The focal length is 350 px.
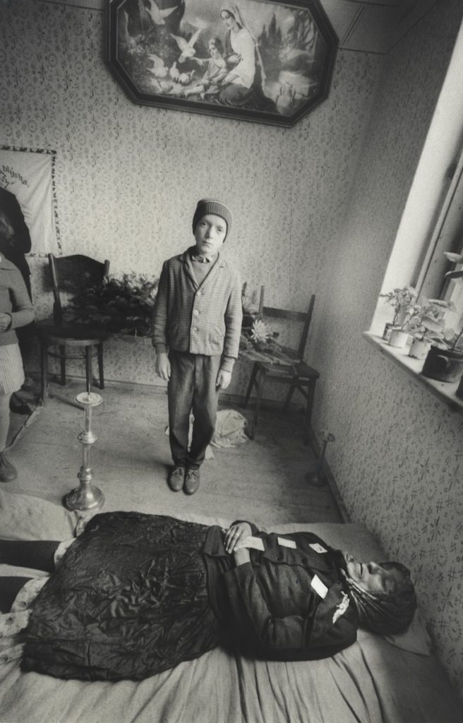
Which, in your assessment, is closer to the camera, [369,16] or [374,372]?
[374,372]

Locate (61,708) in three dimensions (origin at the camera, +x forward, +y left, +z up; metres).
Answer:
(1.01, 0.49, -0.99)

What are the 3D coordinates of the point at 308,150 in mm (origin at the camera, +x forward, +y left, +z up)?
(2918, -635, 1751)

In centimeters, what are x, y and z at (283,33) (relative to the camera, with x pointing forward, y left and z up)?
(252, -37, 235)

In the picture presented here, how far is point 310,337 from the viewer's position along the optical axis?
3.41 m

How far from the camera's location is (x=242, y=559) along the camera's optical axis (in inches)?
51.3

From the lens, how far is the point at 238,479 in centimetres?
238

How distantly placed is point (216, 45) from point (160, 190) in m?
1.07

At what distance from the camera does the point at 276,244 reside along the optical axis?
10.3 ft

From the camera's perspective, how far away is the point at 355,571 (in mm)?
1314

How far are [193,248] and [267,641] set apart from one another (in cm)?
176

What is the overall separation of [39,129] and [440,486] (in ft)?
12.0

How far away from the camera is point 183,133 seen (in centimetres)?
287

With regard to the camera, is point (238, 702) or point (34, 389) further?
point (34, 389)

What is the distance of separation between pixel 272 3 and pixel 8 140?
2249 millimetres

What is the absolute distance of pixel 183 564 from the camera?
4.21ft

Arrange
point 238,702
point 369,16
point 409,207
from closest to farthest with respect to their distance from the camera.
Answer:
point 238,702, point 409,207, point 369,16

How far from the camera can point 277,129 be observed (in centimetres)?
287

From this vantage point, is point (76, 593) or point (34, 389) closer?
point (76, 593)

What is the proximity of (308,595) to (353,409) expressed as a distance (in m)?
1.33

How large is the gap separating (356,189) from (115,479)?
2.87 metres

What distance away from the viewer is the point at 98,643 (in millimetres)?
1072

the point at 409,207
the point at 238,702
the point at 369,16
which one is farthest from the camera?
the point at 369,16
